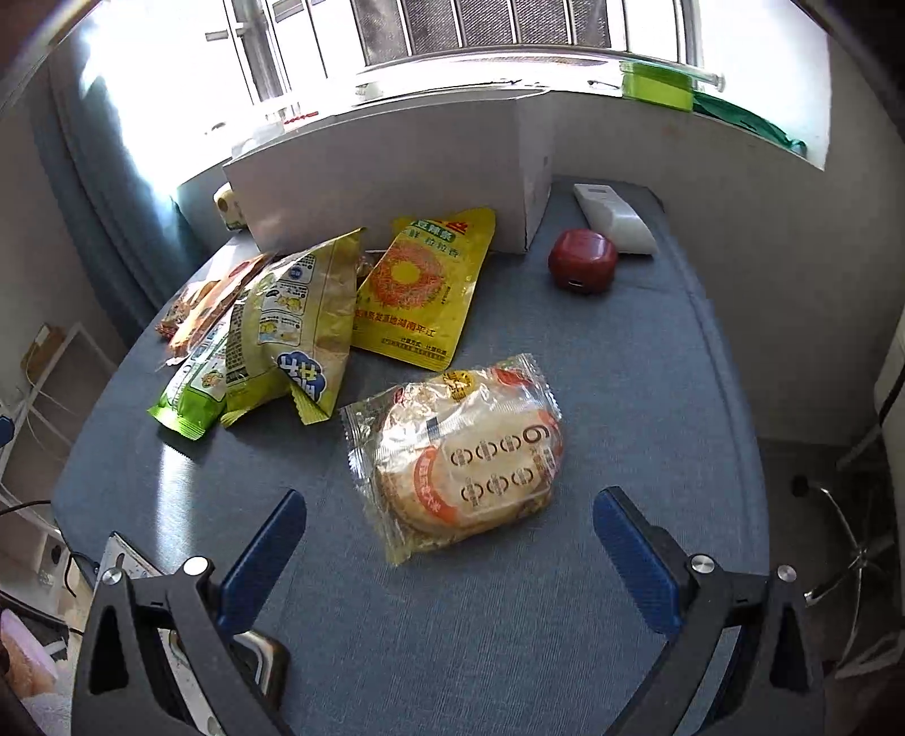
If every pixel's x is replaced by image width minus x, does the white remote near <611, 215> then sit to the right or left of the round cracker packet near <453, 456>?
Left
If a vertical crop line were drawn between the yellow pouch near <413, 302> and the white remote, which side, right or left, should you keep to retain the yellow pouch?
Left
